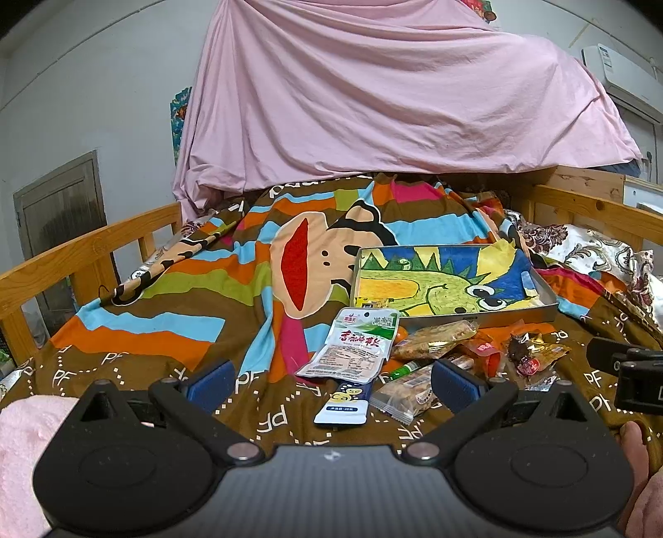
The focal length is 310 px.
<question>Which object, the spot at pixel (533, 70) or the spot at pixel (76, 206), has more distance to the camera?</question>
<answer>the spot at pixel (76, 206)</answer>
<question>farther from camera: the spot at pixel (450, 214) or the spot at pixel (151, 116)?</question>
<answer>the spot at pixel (151, 116)</answer>
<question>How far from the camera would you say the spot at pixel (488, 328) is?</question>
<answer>0.430 meters</answer>
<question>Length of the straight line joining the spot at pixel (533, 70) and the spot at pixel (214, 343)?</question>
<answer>1.061 meters</answer>
